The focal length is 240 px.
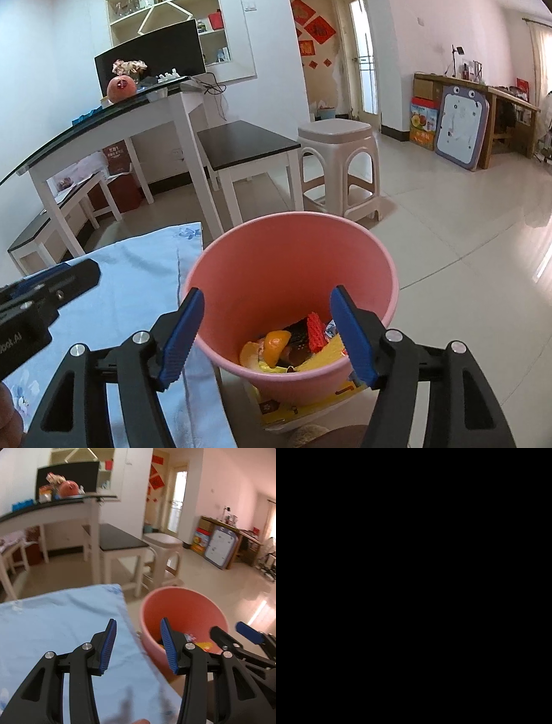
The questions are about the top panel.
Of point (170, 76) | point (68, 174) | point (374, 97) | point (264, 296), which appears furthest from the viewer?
point (374, 97)

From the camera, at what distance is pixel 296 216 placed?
1.039 feet

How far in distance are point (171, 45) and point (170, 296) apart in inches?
61.52

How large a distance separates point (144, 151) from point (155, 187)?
1.033ft

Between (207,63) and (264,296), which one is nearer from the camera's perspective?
(264,296)

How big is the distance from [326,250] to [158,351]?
0.274m

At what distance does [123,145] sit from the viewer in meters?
1.441

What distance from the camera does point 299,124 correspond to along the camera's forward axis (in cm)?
184.3

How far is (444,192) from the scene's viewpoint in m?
1.263

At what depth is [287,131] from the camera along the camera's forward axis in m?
1.857

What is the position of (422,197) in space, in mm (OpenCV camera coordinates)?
(895, -167, 1249)

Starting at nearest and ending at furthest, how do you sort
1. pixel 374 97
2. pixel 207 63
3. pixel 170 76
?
pixel 170 76 → pixel 207 63 → pixel 374 97

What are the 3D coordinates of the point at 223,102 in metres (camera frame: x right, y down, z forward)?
(-0.393, -0.935, 1.605)

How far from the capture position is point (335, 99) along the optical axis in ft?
9.514

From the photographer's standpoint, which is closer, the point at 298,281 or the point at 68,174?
the point at 298,281

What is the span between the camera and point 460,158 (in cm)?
152.2

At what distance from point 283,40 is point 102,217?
2.076 meters

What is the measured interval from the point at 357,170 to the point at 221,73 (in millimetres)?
1224

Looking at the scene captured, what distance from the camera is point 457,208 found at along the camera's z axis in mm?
1118

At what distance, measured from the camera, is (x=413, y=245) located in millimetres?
948

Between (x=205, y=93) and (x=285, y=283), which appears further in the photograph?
(x=205, y=93)

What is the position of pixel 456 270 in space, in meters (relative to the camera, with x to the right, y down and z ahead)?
(0.778, 0.192, 0.782)

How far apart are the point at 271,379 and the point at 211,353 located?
0.177 ft
